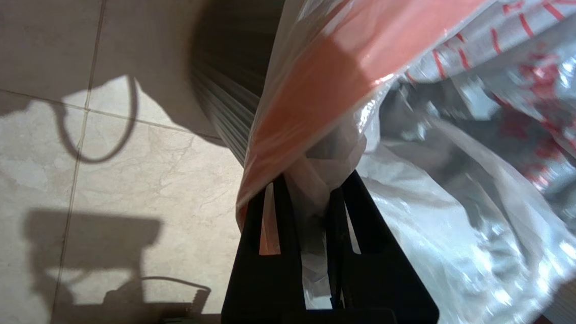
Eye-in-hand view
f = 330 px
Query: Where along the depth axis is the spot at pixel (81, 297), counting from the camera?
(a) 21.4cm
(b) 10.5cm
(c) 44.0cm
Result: c
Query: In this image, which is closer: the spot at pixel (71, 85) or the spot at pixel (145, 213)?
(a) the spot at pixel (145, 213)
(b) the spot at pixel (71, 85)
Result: b
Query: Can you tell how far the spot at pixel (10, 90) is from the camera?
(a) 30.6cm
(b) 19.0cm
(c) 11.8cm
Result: a
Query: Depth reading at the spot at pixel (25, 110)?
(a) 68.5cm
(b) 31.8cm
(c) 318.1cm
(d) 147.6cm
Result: b
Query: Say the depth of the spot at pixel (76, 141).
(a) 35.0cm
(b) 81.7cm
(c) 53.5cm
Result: a
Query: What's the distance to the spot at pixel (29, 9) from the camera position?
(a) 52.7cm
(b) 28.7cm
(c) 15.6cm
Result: b
